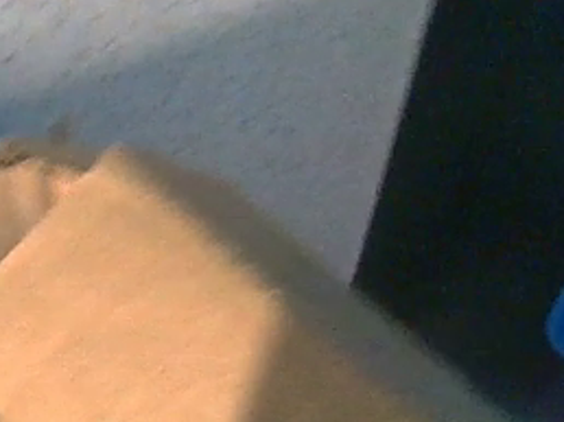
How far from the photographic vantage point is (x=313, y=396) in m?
0.133

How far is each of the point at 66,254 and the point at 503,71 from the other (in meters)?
0.412

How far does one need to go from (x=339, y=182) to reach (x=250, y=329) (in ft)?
1.387

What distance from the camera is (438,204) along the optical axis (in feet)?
1.952

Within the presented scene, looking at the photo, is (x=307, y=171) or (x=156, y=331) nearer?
(x=156, y=331)

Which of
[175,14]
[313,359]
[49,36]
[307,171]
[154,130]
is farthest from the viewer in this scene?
[307,171]

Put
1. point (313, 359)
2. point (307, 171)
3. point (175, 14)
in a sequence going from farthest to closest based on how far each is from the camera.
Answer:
1. point (307, 171)
2. point (175, 14)
3. point (313, 359)

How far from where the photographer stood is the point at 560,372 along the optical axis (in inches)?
23.55

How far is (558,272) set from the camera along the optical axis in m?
0.562

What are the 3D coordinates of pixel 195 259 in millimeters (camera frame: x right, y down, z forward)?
(-15, 8, 145)

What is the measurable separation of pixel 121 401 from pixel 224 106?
27.6 cm

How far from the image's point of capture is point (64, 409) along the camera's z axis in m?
0.142

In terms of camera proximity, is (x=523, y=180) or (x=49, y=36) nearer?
(x=49, y=36)

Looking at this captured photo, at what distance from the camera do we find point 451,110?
1.819 ft

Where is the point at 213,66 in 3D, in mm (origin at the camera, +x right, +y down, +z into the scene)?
(-31, -63, 380)

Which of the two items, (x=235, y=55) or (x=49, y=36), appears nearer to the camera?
(x=49, y=36)

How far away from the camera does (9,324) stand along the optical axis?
0.498 ft

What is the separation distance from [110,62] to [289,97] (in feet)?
0.467

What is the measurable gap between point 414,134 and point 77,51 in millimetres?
316

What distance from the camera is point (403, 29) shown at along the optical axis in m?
0.515

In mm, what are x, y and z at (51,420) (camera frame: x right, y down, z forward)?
(-40, 37, 142)

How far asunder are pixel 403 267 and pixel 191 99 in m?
0.307

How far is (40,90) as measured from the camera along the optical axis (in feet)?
0.990
